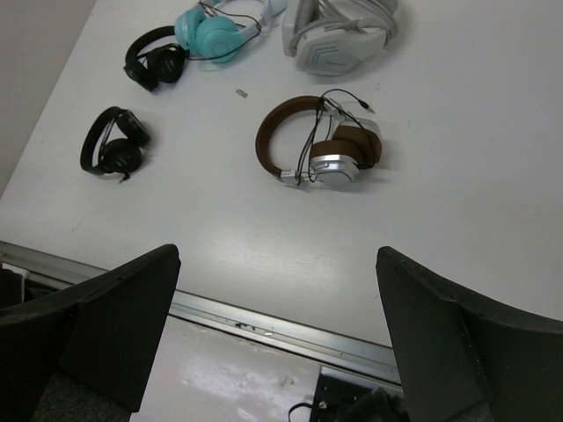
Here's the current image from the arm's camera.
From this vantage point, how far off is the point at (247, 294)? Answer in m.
0.535 m
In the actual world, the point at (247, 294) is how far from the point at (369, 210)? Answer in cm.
22.8 cm
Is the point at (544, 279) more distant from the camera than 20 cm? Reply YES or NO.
YES
